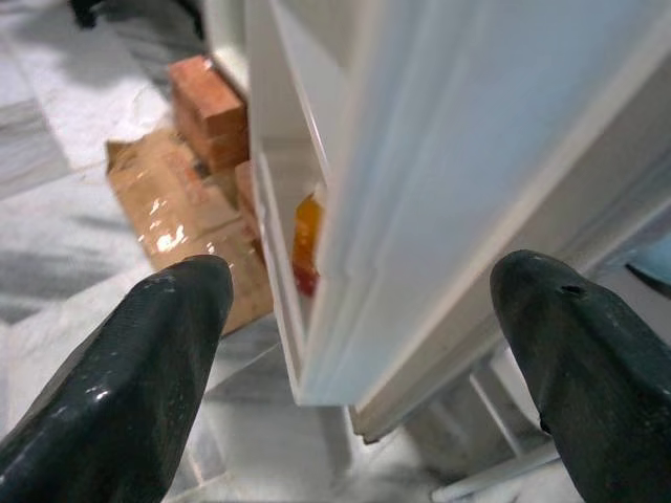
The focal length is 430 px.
The spot at (403, 334) or the spot at (612, 319): which one is nearer the camera?
The spot at (612, 319).

Does the spot at (368, 289) appear closer to the camera than the spot at (553, 363) in this picture?
Nope.

Give the depth of the spot at (203, 170) relative to the camera. In metres, please.
1.02m.

What depth would a depth sensor at the camera report for the spot at (533, 392)? In metres, please.
0.09m.

I need to know: is the spot at (384, 216) over 0.14m from the camera?
Yep.

Can you estimate how far the spot at (384, 216) is from the spot at (533, 392)? In metres, please.
0.13m.

The spot at (368, 289) and the spot at (612, 319): distance? In metres, please.
0.20m.

